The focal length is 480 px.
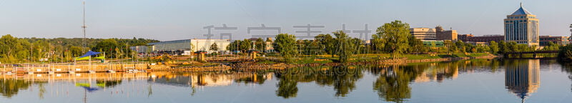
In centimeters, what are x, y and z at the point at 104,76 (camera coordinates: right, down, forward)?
(-2526, 342, 6719)

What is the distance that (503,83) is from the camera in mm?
54375

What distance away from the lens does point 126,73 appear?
2862 inches

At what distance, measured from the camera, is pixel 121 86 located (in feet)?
176

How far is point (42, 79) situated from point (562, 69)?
76764mm

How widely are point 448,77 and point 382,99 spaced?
25.1m

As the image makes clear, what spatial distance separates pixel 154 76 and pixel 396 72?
3619cm

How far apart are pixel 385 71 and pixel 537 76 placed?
74.9 feet

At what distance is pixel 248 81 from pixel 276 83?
3728 millimetres

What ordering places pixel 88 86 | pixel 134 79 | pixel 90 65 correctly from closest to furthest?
1. pixel 88 86
2. pixel 134 79
3. pixel 90 65

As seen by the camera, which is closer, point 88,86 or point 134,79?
point 88,86

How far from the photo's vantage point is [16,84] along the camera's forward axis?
54688 millimetres

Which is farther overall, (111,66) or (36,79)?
(111,66)

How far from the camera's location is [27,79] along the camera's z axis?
2402 inches

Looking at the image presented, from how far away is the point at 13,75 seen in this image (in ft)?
223

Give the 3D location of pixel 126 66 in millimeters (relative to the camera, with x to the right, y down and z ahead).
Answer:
(-25191, 2311, 76312)

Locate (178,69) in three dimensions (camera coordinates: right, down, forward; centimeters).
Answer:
(-1745, 284, 7850)

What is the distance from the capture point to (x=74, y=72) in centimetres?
7194

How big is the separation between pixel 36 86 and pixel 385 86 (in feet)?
124

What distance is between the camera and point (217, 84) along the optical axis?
179 feet

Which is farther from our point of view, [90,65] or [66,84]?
[90,65]

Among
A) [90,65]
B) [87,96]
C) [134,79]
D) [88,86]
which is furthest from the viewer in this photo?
[90,65]

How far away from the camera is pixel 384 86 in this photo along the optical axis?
5144cm
